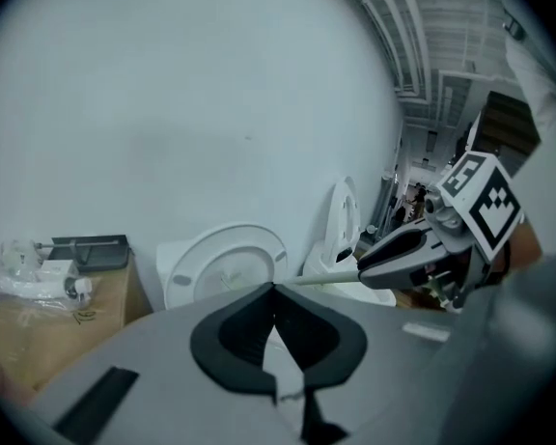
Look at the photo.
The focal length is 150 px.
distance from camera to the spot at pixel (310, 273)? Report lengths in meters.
0.997 m
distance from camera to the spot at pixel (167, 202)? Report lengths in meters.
0.389 m
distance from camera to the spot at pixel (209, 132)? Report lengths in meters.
0.387 m
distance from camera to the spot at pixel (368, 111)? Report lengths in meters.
0.983 m
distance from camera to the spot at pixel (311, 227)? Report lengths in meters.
0.991 m
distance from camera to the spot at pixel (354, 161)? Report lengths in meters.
1.084 m
